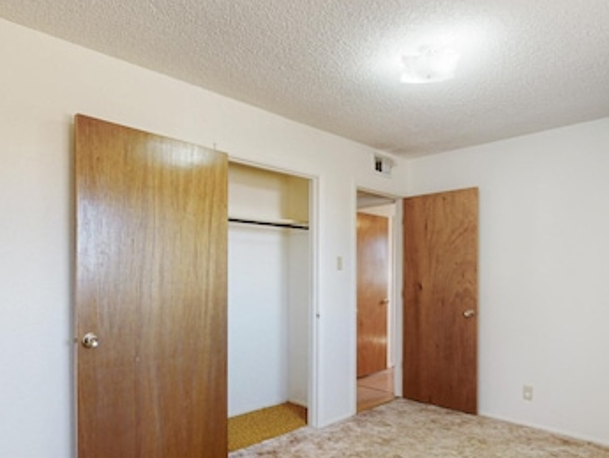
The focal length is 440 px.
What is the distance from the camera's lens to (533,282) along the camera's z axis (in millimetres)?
3363

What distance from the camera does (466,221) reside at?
376 centimetres

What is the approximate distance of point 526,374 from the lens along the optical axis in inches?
131

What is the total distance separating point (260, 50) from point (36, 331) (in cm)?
177

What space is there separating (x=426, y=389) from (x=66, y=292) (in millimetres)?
3120

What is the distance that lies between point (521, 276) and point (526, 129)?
1159 millimetres

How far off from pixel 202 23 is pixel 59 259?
4.33ft

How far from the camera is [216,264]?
9.06ft

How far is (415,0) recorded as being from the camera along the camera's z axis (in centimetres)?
192

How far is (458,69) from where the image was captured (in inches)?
98.0

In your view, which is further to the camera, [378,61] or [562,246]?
[562,246]

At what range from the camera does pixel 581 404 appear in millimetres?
2991

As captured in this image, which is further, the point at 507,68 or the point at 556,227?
the point at 556,227

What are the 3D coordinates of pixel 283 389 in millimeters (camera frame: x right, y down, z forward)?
(-183, 1538, 4048)

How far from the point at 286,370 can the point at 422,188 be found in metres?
2.20

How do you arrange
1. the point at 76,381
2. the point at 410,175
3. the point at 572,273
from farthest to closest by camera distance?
the point at 410,175 > the point at 572,273 > the point at 76,381

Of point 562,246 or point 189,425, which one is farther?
point 562,246

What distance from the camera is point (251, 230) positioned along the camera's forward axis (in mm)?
3914

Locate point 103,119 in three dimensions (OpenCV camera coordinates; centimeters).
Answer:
(-104, -55, 248)

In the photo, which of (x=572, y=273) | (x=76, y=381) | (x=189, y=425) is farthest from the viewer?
(x=572, y=273)

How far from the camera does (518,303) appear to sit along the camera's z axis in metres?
3.44

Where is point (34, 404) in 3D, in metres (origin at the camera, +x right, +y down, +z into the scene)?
(-1.28, 0.85, 2.13)

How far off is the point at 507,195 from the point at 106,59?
3.01 meters
